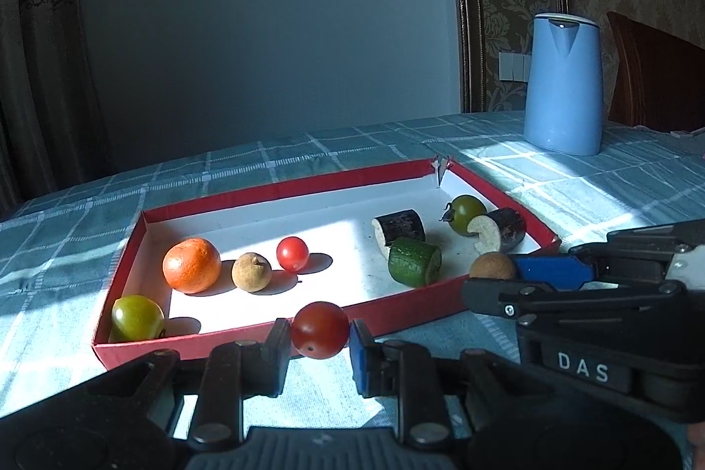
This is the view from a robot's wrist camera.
Q: Would light from a torch held at the longan have to travel left or right across the picture to reach the blue kettle?
1) right 2) left
A: 1
Q: Were both items moved onto the same ray from the camera without changing their distances, which would be the occluded one, the blue kettle or the longan?
1) the longan 2) the blue kettle
A: 2
Q: If you scatter-plot the objects' pixel coordinates on matplotlib's default y-up axes without inverting them, which of the blue kettle or the longan is plotted lower?
1) the blue kettle 2) the longan
A: 1
Q: If a depth image from this camera shows near things brighter, would the dark green tomato at pixel (467, 212) appear brighter than the blue kettle?
1) no 2) yes
A: 2
Q: If I nudge the blue kettle away from the longan, which way does it travel in the photo, left or right?
1) left 2) right
A: 2
